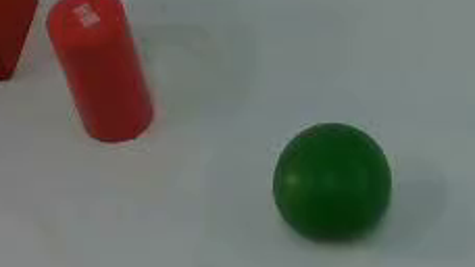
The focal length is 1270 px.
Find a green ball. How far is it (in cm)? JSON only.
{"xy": [332, 176], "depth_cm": 44.9}
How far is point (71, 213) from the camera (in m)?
0.483
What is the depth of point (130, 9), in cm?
55.4
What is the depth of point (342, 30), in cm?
54.1
